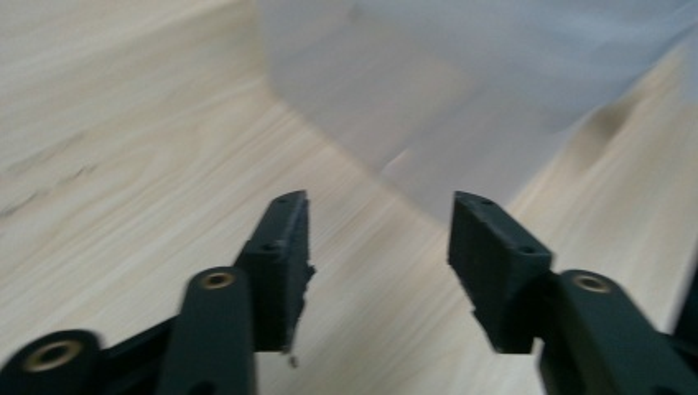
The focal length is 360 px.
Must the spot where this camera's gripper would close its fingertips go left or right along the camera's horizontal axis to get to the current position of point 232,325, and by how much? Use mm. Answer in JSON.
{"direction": "left", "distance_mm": 28}

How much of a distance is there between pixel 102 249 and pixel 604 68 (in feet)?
1.178

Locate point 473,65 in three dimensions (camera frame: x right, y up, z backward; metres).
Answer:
(0.093, 0.100, -0.268)

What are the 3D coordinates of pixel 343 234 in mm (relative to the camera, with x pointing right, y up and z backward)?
(-3, -18, -180)

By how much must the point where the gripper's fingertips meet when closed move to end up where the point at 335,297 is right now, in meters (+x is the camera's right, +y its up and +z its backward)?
(-0.016, -0.037, -0.048)

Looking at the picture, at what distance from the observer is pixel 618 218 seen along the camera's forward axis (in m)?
0.200

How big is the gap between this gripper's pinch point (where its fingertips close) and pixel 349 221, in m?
0.071

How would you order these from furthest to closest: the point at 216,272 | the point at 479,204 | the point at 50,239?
the point at 50,239 → the point at 479,204 → the point at 216,272

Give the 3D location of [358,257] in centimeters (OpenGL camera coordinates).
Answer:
(0.4, -2.9, -17.3)

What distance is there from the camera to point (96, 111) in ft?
0.694

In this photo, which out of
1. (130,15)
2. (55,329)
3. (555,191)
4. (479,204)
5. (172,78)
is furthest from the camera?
(130,15)

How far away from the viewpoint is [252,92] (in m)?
0.231

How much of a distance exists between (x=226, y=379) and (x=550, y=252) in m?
0.062

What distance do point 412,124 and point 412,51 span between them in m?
0.078

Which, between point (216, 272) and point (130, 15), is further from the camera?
point (130, 15)

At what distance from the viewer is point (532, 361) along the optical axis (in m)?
0.152

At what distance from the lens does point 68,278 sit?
0.513 ft

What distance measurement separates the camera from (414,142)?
21.9cm

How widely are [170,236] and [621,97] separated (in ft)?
1.029

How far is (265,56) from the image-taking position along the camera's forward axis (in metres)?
0.253

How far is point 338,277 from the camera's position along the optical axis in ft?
0.548

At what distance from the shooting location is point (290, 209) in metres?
0.093

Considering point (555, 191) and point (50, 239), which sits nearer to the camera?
point (50, 239)

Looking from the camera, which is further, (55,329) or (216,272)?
(55,329)

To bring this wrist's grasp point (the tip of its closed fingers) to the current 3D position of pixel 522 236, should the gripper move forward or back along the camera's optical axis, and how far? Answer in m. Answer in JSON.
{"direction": "back", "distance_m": 0.036}

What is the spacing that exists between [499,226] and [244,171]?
0.148 m

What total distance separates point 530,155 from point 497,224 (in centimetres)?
16.3
